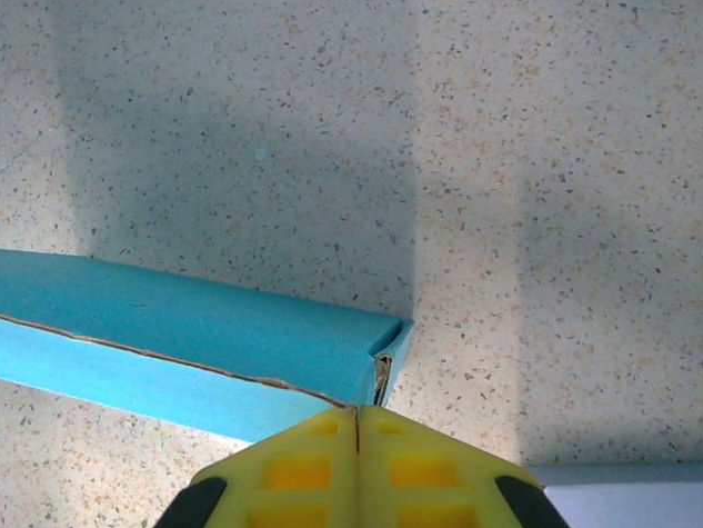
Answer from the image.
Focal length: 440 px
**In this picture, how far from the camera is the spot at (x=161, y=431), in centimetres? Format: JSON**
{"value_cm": 24.8}

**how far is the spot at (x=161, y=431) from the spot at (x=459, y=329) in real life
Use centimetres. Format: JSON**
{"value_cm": 17.8}

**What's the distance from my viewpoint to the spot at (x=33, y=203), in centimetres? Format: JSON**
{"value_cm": 28.0}

